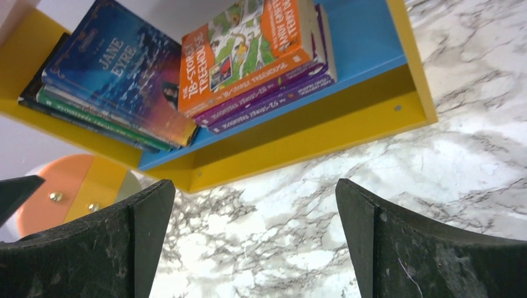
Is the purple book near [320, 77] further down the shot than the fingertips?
No
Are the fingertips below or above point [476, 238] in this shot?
Above
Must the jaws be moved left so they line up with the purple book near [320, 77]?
No
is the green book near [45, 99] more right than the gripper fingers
No
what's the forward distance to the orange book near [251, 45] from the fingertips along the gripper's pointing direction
Approx. 218 millimeters
